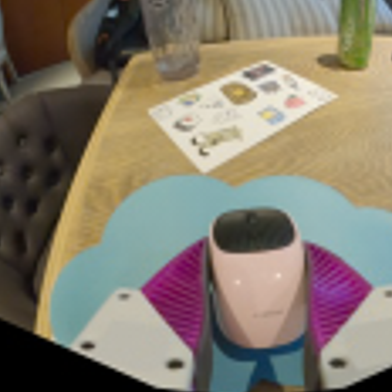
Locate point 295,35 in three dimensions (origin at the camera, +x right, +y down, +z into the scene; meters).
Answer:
(0.366, -0.600, 0.950)

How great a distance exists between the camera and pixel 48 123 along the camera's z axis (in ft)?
2.051

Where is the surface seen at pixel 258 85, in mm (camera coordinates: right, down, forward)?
(86, -153, 389)

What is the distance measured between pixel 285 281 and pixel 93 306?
170 mm

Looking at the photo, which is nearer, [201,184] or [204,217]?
[204,217]

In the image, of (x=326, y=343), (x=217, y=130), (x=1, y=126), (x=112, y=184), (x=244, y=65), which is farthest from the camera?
(x=1, y=126)

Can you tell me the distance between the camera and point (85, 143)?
2.182 ft

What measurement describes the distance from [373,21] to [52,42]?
10.033 feet

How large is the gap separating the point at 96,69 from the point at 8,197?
747 millimetres

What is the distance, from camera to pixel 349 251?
21.1 cm

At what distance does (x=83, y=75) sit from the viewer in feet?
3.481

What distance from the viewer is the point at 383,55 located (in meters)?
0.401

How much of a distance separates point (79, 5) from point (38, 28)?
0.523 m

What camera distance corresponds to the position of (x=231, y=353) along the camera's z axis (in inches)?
7.28

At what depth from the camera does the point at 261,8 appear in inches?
37.81

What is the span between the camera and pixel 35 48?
2.492 meters

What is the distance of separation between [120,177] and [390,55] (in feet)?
1.606

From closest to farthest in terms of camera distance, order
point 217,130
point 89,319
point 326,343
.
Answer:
point 326,343, point 89,319, point 217,130

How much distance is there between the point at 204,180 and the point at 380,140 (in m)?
0.201

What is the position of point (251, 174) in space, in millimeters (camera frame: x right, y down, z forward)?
(55, -21, 288)

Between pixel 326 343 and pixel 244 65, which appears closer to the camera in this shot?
pixel 326 343

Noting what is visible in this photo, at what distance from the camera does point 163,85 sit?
0.435 meters

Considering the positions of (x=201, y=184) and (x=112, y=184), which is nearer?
(x=201, y=184)
